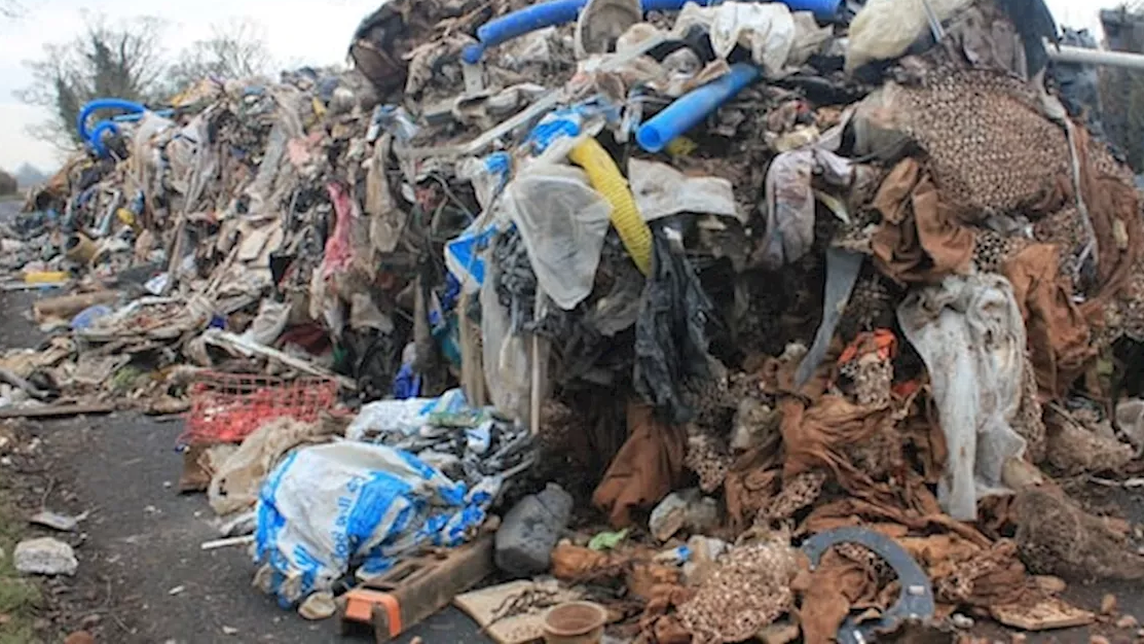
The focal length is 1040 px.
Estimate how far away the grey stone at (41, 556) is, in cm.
456.2
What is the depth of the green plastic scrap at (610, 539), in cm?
440.2
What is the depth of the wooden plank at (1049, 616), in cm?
367.6
